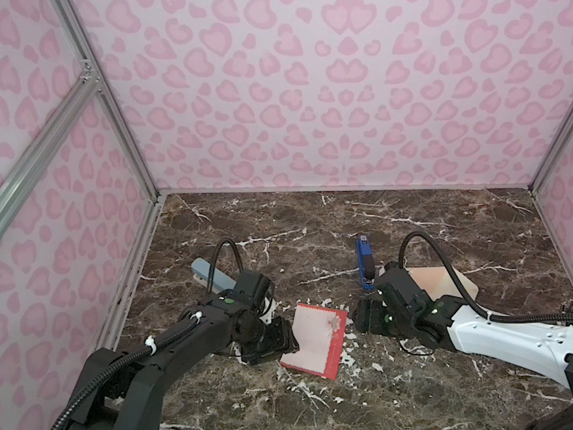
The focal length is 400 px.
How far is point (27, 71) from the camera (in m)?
0.774
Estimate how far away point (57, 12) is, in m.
0.835
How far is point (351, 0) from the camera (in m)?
0.865
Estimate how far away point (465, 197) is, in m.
1.211
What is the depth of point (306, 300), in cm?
98.9
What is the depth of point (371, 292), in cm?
100.6
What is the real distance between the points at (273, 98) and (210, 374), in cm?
68.4
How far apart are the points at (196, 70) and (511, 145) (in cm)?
88.0
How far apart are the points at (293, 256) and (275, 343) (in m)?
0.333
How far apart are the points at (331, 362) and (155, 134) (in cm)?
76.8
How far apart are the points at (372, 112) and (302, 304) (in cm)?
53.5
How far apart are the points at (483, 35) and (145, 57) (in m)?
0.791
